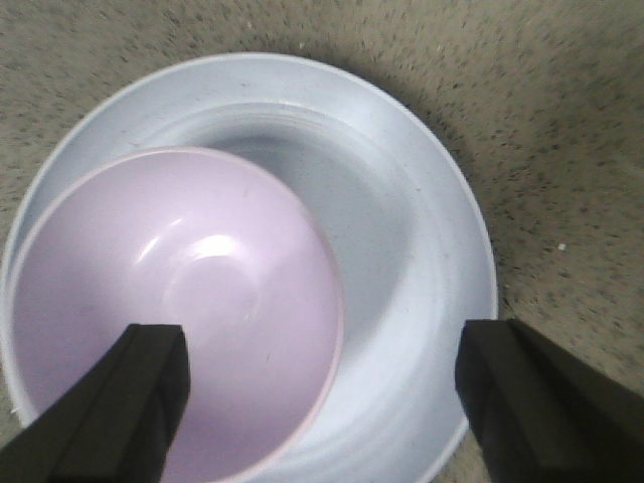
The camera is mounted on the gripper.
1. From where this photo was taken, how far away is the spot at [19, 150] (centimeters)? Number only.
27.6
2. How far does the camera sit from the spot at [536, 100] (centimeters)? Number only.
25.4
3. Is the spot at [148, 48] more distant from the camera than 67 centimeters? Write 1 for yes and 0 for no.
0
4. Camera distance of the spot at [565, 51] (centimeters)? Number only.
25.6
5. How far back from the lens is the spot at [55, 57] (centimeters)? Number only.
28.1
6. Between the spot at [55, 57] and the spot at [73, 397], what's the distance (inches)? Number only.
10.1
